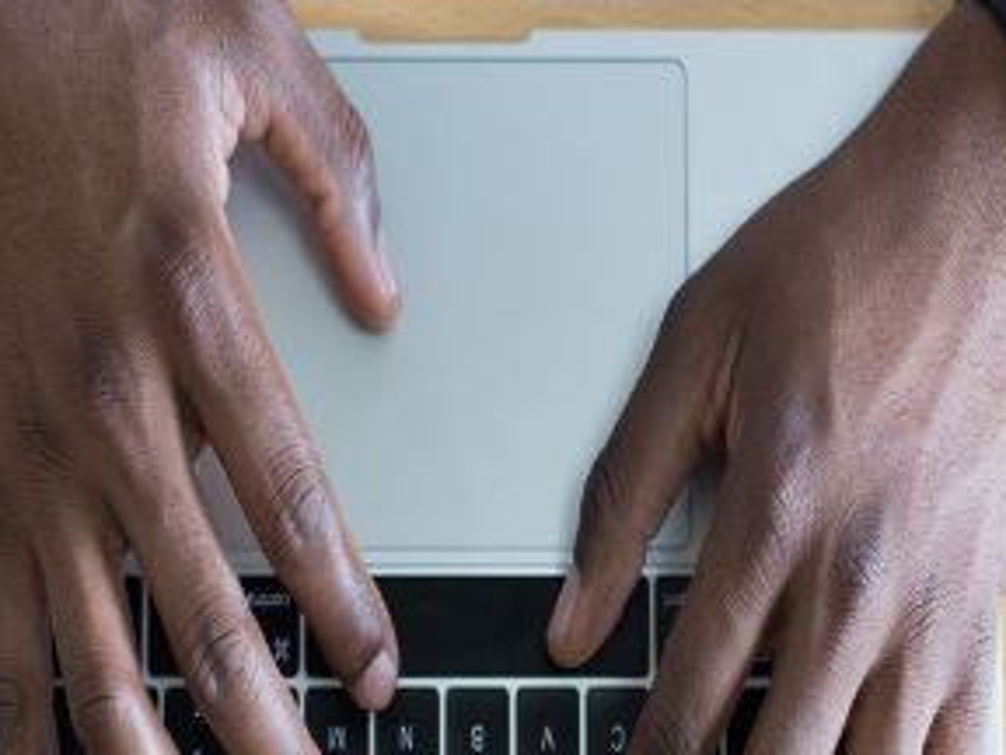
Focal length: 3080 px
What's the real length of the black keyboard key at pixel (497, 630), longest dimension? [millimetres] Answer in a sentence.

The overall length of the black keyboard key at pixel (497, 630) works out to 91 millimeters.

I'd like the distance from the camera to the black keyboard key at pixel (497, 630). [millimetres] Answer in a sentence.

The depth of the black keyboard key at pixel (497, 630) is 835 millimeters.

